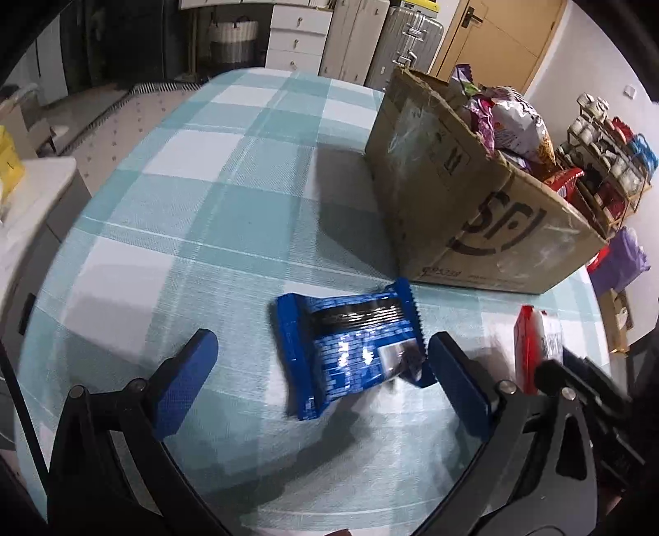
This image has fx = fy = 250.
From where this photo was taken, how far away is the snack packet at (354, 355)?
11.1 centimeters
Does pixel (292, 102) or the worktop at (214, 198) sit farther from the camera?
Pixel (292, 102)
Pixel (191, 135) nearer to the lens than pixel (281, 54)? Yes or no?
Yes
how far away is pixel (516, 226) from the camera in this shot
10.8 centimeters
I want to know how far pixel (169, 66) is from the camera.
113.1 centimeters
Okay, pixel (356, 277) versus pixel (193, 75): which one's closer to the camera?
Pixel (356, 277)
